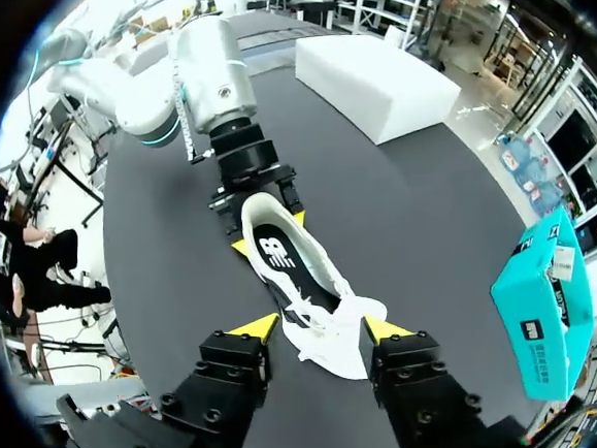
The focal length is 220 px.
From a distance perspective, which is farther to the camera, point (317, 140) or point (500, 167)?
point (500, 167)

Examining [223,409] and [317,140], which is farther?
[317,140]

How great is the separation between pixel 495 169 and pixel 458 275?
6.897 feet

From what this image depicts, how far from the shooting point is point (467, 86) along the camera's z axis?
227.9 cm

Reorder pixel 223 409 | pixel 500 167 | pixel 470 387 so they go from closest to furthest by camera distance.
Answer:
pixel 223 409
pixel 470 387
pixel 500 167

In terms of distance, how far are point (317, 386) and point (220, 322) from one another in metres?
0.181

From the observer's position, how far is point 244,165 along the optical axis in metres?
0.231

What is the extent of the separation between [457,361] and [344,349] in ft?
0.790

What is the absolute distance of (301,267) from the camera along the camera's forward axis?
0.310m

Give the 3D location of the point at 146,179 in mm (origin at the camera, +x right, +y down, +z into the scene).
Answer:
(-376, -114, 431)

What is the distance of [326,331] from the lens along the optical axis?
251mm

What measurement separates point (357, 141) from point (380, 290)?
32.3cm

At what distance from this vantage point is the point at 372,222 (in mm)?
371

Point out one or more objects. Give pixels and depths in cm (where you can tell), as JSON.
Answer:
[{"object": "teal box", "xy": [541, 313]}, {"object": "raised shoe tongue", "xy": [327, 339], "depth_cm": 25.2}]

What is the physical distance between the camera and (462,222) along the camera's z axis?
36.8 cm

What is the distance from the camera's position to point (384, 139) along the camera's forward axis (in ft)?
1.440

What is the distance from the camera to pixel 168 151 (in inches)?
18.29

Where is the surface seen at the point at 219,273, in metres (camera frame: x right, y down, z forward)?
(-0.133, 0.079, 0.338)
